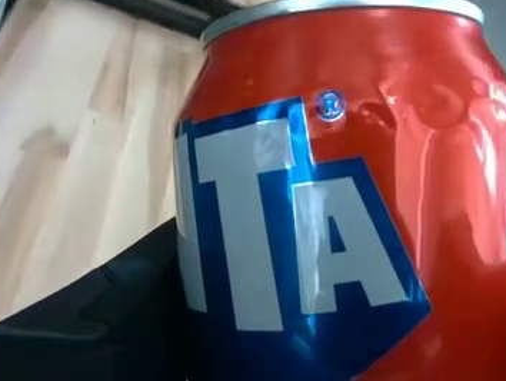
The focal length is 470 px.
The horizontal offset in the image from the tool tip to the can at <352, 132> is 0.006m left.
The depth of the can at <352, 132> is 0.066m.
